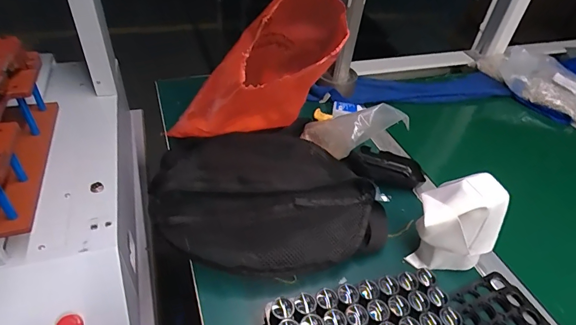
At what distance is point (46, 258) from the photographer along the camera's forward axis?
1.510 feet

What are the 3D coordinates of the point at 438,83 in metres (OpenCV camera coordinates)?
(0.355, -0.186, 0.870)

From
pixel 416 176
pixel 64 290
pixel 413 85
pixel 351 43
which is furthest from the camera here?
pixel 413 85

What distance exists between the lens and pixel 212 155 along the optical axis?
0.53 meters

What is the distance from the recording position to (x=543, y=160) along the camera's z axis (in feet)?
2.65

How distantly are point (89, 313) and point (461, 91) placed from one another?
81.5 cm

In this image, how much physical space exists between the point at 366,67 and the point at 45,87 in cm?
69.2

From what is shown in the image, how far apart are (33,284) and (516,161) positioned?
95.8 cm

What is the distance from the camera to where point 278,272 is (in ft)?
1.42

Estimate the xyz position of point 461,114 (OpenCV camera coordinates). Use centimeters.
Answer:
(50.8, -14.1, 108.0)

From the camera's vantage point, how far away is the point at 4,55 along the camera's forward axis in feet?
1.59

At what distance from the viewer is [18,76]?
507 mm

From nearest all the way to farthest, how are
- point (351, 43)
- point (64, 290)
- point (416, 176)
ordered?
point (64, 290) → point (416, 176) → point (351, 43)

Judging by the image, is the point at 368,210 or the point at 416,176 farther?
the point at 416,176

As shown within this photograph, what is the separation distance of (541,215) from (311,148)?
596 millimetres

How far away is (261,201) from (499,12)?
81.4 cm

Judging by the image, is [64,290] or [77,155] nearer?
[64,290]

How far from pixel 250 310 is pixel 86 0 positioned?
54.8 cm

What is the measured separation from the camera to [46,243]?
0.47m

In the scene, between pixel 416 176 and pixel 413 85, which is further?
pixel 413 85

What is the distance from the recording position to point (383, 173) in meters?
0.58

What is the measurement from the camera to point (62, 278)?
45.7 centimetres

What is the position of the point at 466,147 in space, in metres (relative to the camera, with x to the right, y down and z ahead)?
(0.490, -0.042, 1.010)
